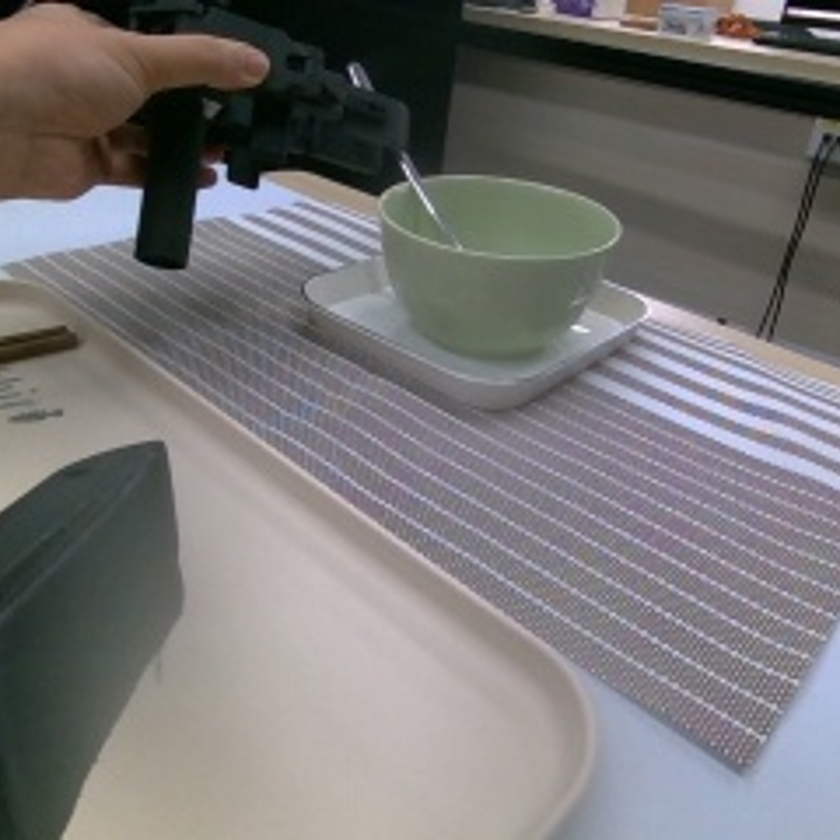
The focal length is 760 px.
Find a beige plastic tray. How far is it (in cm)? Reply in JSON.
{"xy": [351, 708], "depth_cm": 20.3}
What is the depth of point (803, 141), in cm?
134.2
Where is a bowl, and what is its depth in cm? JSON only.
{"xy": [498, 295], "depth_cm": 33.7}
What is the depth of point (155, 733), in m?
0.193
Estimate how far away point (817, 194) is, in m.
1.366
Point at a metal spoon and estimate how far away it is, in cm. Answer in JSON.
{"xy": [414, 183], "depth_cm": 40.0}
